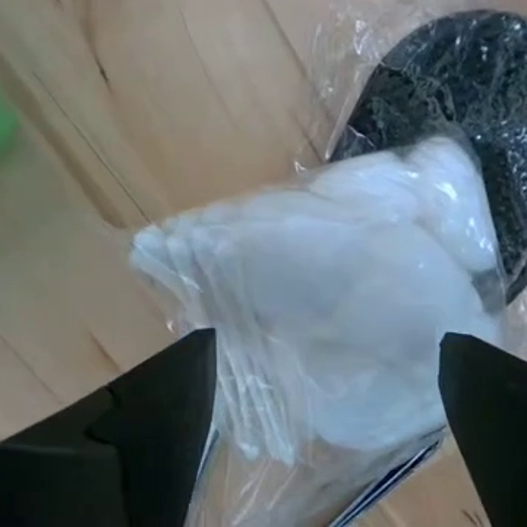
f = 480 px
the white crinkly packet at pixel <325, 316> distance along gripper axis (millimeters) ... 6
